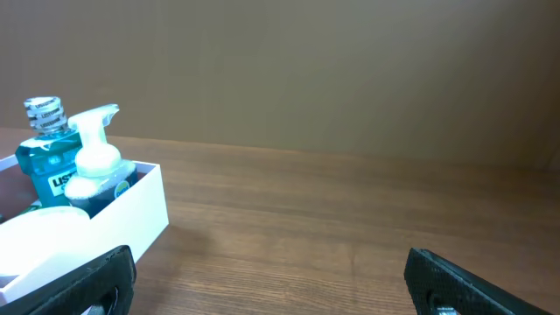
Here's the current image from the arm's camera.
whats the distance to the box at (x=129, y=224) from the gripper fingers about 26.7cm
If you want to line up with the blue bottle at (x=45, y=153), is it a left or a right move? left
gripper pushed 7.9cm where it points... still short of the blue bottle at (x=45, y=153)? yes
